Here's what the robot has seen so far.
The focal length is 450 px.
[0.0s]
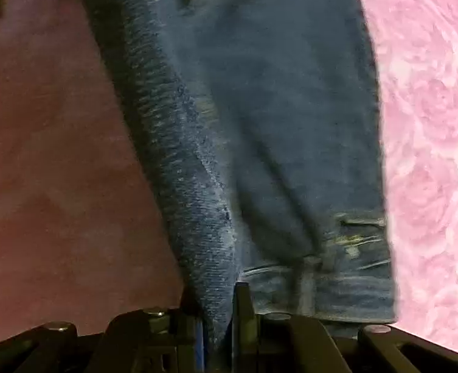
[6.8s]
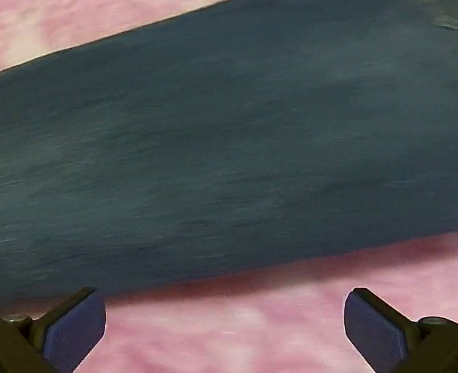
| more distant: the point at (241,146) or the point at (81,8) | The point at (81,8). |
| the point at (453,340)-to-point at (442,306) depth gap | 12.0 centimetres. |
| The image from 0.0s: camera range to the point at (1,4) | 29.4 centimetres. |
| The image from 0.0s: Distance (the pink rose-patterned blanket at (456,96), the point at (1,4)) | 54.5 centimetres. |
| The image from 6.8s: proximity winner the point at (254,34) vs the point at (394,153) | The point at (394,153). |
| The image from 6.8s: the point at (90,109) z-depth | 26.5 centimetres. |
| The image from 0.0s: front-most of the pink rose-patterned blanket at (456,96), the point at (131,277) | The point at (131,277). |
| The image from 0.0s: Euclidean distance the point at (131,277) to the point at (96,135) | 10.4 centimetres. |
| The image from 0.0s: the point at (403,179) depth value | 47.3 centimetres. |
